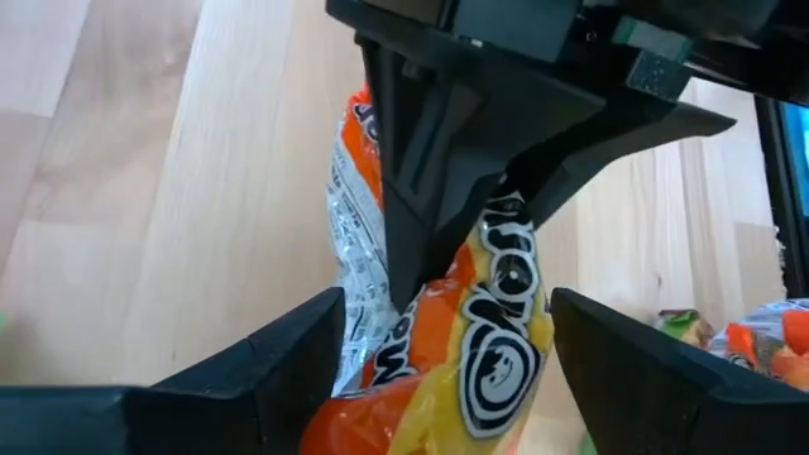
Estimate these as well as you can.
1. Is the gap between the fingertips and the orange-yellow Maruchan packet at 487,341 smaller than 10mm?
no
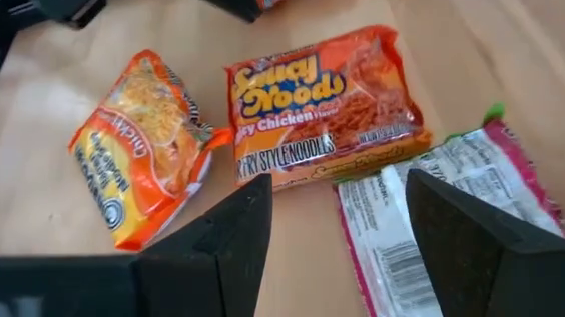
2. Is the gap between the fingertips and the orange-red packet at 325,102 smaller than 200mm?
yes
